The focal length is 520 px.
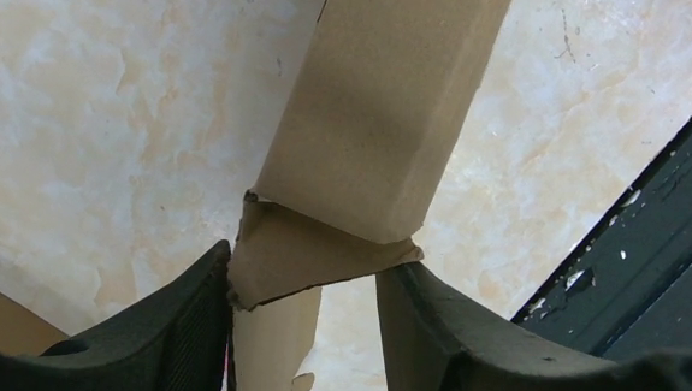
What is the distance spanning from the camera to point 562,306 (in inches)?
14.65

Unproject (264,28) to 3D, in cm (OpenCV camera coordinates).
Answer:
(-4.9, -9.9, 30.3)

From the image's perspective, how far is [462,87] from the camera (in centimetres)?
11.6

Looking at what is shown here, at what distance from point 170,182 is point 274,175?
0.767 ft

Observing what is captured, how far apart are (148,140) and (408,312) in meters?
0.263

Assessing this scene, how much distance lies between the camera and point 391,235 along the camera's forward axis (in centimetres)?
11.9

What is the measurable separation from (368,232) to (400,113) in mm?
27

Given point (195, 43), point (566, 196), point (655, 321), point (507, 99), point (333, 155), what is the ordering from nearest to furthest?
point (333, 155) → point (195, 43) → point (507, 99) → point (566, 196) → point (655, 321)

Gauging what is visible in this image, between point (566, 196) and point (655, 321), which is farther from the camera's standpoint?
point (655, 321)

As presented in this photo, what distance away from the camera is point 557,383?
4.5 centimetres

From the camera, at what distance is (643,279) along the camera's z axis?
367 mm

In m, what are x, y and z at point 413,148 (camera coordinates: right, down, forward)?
(0.014, -0.010, 0.114)

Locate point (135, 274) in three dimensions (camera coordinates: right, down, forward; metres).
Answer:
(-0.145, 0.055, 0.349)

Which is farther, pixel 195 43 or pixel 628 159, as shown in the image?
pixel 628 159

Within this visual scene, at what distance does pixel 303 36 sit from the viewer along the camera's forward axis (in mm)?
306

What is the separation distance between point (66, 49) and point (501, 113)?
10.56 inches

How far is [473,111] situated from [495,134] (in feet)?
0.068

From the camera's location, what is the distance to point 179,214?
1.104ft

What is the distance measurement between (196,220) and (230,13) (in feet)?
0.438

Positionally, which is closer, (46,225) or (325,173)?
(325,173)

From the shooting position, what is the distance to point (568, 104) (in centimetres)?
32.8

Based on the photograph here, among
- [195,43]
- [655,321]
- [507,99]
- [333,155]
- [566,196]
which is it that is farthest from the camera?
[655,321]

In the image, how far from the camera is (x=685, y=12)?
1.032ft
